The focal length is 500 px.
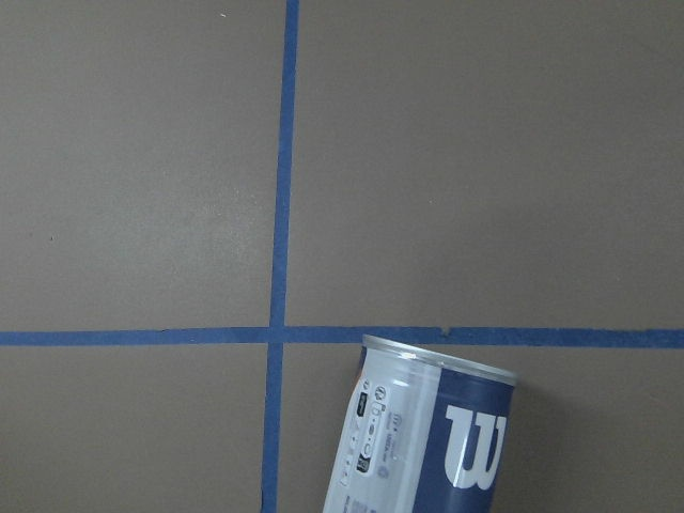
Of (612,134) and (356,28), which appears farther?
(356,28)

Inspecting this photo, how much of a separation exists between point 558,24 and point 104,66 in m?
0.336

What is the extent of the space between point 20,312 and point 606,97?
1.371 feet

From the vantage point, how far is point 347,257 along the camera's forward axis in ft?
1.006

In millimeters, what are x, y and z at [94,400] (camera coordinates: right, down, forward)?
(-165, 95, 330)

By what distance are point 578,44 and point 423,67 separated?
3.66 inches

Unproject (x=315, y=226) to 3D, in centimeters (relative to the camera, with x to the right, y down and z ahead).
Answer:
(-1.7, -2.1, 31.7)

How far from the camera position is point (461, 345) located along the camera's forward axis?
27.7cm

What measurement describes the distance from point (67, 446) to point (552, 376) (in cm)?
30.6

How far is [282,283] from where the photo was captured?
0.314m

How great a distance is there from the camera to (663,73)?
28.2 centimetres

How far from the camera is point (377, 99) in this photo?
0.325 meters

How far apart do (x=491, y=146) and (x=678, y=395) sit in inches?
6.49

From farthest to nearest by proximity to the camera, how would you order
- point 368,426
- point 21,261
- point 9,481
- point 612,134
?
point 21,261 → point 9,481 → point 612,134 → point 368,426

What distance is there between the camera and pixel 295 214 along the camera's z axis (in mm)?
323

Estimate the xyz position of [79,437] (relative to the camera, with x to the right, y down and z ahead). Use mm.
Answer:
(-173, 118, 327)

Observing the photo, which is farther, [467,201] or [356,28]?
[356,28]

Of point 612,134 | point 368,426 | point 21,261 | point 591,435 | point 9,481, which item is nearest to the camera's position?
point 368,426

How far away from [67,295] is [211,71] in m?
0.193

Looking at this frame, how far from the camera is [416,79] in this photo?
322 millimetres

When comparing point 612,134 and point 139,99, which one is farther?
point 139,99

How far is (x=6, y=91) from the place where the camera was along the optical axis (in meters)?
0.419

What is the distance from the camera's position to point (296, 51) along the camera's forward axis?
351mm
